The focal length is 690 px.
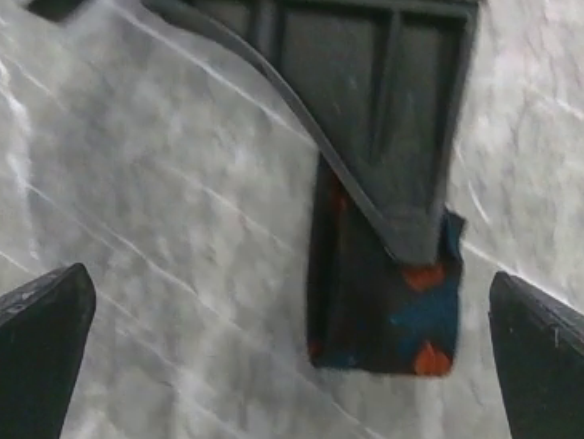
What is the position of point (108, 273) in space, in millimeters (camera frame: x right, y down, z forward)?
(-66, 19, 252)

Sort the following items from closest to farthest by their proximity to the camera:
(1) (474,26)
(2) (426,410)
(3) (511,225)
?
(1) (474,26), (2) (426,410), (3) (511,225)

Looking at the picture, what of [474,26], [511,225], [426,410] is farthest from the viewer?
[511,225]

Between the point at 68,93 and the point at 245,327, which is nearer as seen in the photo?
the point at 245,327

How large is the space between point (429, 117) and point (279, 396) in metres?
0.107

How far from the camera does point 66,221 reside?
25.9 centimetres

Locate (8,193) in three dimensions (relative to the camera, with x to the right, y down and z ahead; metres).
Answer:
(-0.106, -0.010, 0.263)

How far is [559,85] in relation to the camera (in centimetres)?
28.2

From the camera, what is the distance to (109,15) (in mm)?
290

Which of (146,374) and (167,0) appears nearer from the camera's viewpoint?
(167,0)

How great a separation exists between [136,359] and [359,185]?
10.0 centimetres

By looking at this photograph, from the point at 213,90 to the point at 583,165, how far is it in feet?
0.494

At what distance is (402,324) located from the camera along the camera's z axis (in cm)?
21.5

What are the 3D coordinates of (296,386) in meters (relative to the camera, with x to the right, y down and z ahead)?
(0.002, 0.058, 0.240)

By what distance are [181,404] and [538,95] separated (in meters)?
0.185

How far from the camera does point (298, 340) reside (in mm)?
245

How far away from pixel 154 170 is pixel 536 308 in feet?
0.587

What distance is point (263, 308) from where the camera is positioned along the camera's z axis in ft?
0.817

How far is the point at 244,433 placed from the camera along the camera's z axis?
0.769ft

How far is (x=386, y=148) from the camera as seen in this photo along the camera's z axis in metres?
0.212

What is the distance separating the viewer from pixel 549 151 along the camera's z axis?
0.272 meters

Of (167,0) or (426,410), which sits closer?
(167,0)

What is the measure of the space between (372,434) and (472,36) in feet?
0.439
